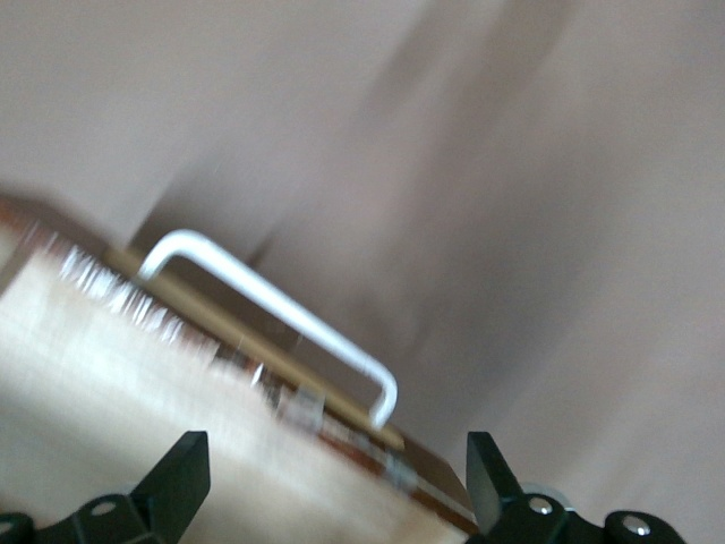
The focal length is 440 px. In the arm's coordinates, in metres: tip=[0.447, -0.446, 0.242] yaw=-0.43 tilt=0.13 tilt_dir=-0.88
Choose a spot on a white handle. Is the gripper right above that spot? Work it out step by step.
White handle: at (189, 244)
Spot straight below the gripper: (323, 306)
Gap right in the picture ≈ -0.077 m
Gap up in the picture ≈ 0.069 m
Picture right, in the arm's axes = (cos(yaw), sin(yaw)) = (cos(-0.43), sin(-0.43)) = (0.909, -0.417)
Picture up, in the arm's axes = (-sin(yaw), cos(yaw)) = (0.417, 0.909)
Move = gap right × picture right + gap up × picture up = -0.077 × (0.909, -0.417) + 0.069 × (0.417, 0.909) = (-0.041, 0.095) m
Target = tip + move = (0.447, -0.446) + (-0.041, 0.095) = (0.406, -0.351) m
Distance to move = √((-0.041)² + 0.095²) = 0.103 m
Lined up (within 0.02 m)? 0.103 ≥ 0.02, so no
